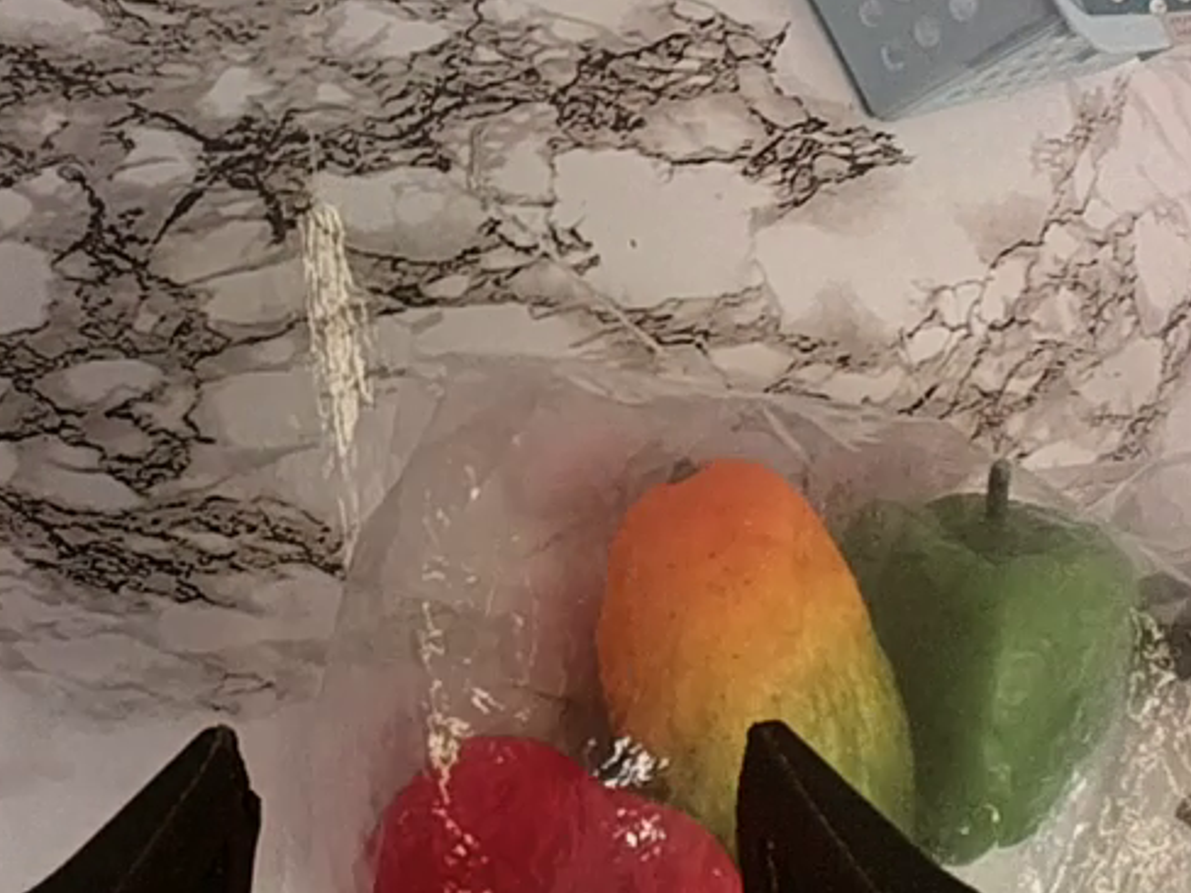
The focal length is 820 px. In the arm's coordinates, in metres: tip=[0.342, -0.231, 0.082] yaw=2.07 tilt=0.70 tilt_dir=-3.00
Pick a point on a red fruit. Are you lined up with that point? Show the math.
Red fruit: at (506, 833)
Going straight down, the gripper lands at: (394, 670)
Error right in the image ≈ 0.009 m
Error up in the image ≈ -0.020 m
Image right, in the arm's axes = (cos(yaw), sin(yaw)) = (cos(2.07), sin(2.07)) = (-0.479, 0.878)
Image up, in the arm's axes = (-sin(yaw), cos(yaw)) = (-0.878, -0.479)
Move = error right · image right + error up · image up = 0.009 · (-0.479, 0.878) + (-0.020) · (-0.878, -0.479) = (0.013, 0.017) m
Target = tip + move = (0.342, -0.231) + (0.013, 0.017) = (0.355, -0.214) m
Length of the move = √(0.013² + 0.017²) = 0.021 m
Lined up (within 0.02 m)? 0.021 ≥ 0.02, so no
